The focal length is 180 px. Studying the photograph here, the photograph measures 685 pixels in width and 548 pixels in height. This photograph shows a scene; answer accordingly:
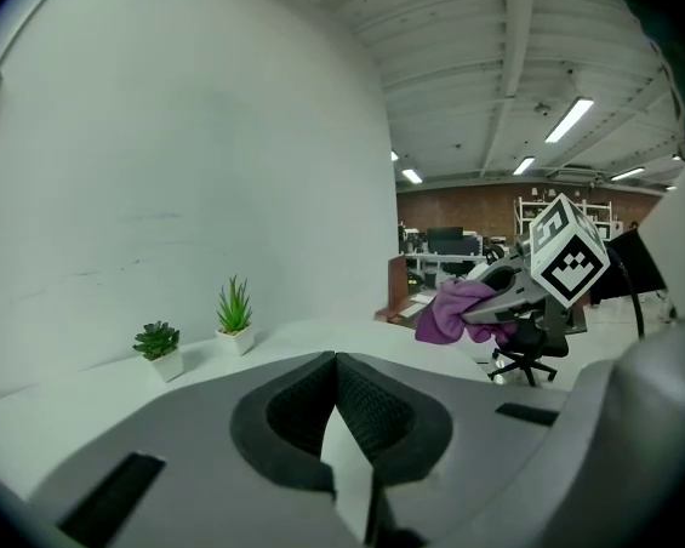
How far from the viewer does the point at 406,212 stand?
4.802m

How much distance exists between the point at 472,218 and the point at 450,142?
232.3 centimetres

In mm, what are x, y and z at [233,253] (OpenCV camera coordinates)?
(-270, -48, 407)

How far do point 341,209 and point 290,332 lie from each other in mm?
594

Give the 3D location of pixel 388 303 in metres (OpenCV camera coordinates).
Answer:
(0.346, 0.224, 1.352)

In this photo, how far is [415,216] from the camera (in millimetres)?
4760

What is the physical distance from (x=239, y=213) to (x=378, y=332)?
431mm

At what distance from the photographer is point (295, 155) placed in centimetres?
53.2

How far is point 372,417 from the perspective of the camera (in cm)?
7.3

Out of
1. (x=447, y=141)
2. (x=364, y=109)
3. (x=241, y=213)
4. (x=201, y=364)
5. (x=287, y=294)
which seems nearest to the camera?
(x=201, y=364)

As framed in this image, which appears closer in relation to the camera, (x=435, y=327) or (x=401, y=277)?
(x=435, y=327)

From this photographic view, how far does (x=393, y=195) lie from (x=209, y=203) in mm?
1319

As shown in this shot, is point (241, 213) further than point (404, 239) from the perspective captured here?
No

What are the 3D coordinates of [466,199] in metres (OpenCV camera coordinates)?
(3.337, -1.950, 4.190)

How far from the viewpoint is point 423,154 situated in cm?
330.6

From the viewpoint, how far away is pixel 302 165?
1.857 feet

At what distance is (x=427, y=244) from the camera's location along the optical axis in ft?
10.382

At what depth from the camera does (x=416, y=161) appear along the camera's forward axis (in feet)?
12.047

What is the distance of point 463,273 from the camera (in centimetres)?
306.5

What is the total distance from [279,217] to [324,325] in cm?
34.3

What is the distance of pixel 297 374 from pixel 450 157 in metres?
4.801

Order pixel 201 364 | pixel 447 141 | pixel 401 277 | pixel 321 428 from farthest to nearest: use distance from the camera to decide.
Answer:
pixel 447 141 > pixel 401 277 > pixel 201 364 > pixel 321 428

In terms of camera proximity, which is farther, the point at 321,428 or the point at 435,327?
the point at 435,327
